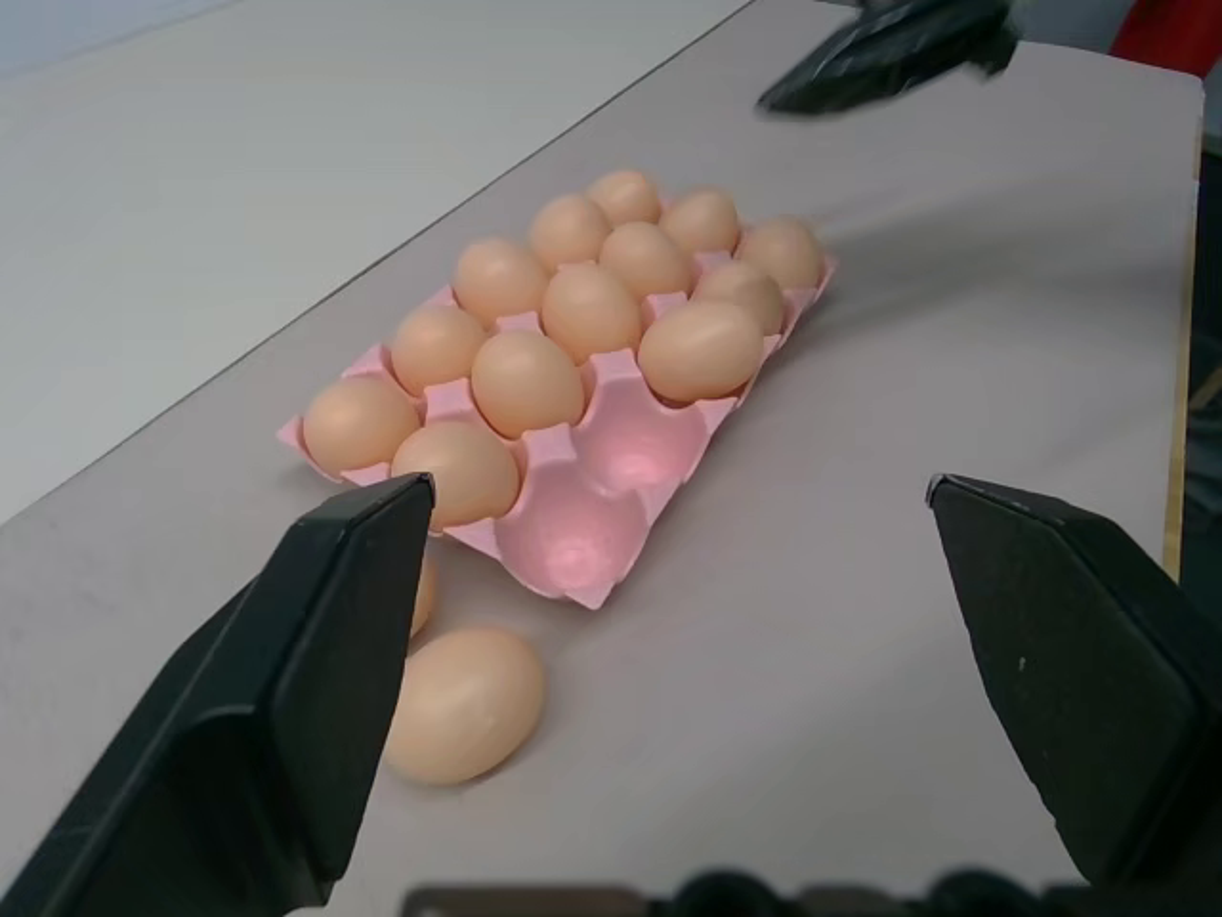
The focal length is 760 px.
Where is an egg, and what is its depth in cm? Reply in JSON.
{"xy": [472, 696], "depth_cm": 20.2}
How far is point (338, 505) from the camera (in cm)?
8.4
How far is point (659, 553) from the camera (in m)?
0.27
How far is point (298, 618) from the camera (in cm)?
6.5
